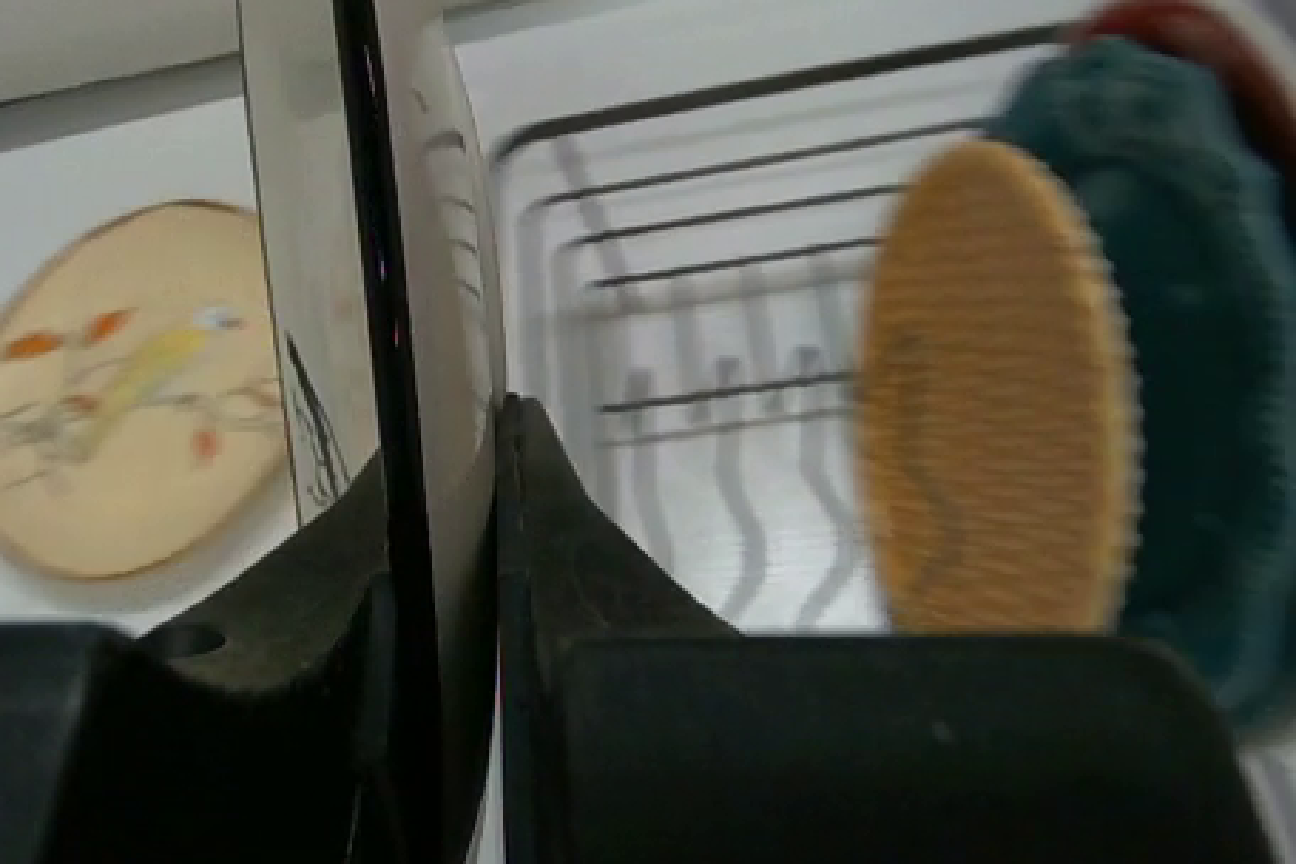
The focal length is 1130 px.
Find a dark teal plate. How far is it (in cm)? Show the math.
Position in the image: (1132, 129)
Endpoints: (1106, 39), (1275, 683)
Size in the image = sqrt((1275 - 1106)^2 + (683 - 39)^2) = 666 px
Actual size: about 17.2 cm
Depth = focal length * actual size / size in the image = 1130 * 17.2 / 666 = 29.2 cm
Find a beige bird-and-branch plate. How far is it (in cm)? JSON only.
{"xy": [117, 402], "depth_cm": 55.1}
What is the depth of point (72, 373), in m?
0.566
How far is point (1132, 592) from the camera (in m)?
0.307
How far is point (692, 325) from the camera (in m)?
0.502
